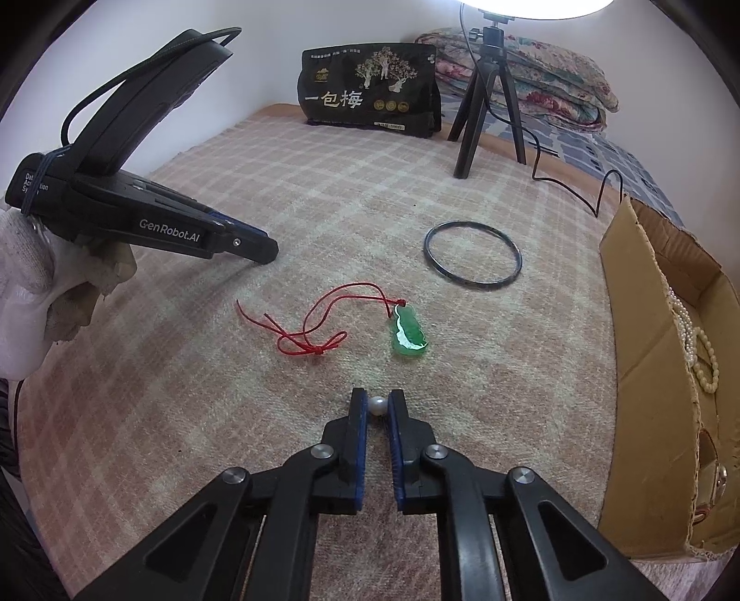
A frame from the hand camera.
toward the green jade pendant, the camera-relative depth direction for the black printed bag at pixel (358, 84): closer
To get to the spot where the pearl at pixel (376, 403) is, the green jade pendant at pixel (407, 334) should go, by the camera's axes, 1.6cm left, 2.9cm down and 2.4cm back.
the on-screen vertical direction for getting the green jade pendant to the black printed bag at pixel (358, 84) is up
